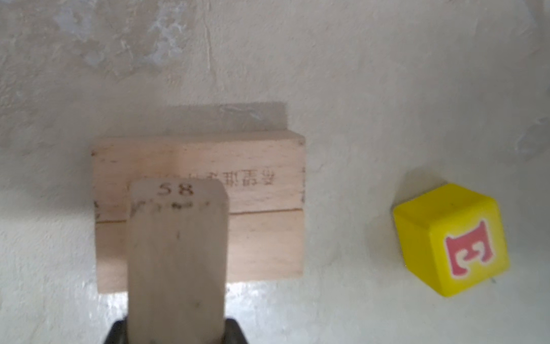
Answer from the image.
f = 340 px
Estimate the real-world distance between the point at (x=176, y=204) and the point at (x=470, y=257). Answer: ~12.3 centimeters
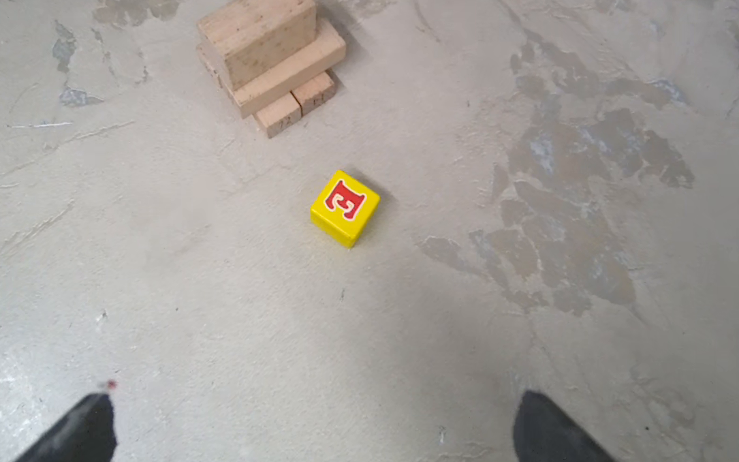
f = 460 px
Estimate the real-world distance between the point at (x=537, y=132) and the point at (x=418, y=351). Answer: ~14.8 centimeters
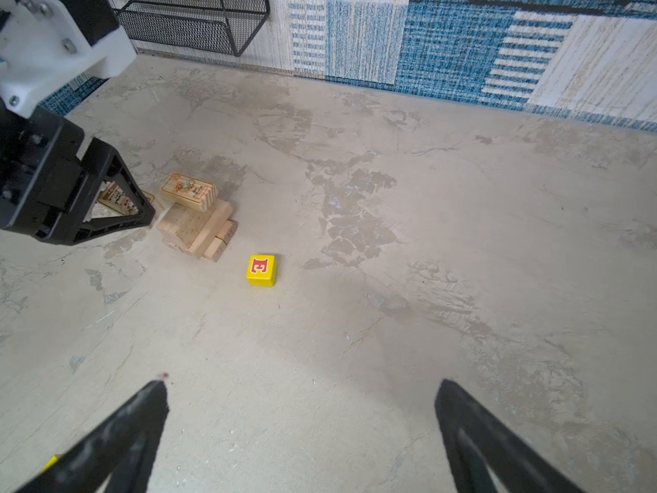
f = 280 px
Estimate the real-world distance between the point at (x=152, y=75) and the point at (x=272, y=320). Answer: ~57.2 centimeters
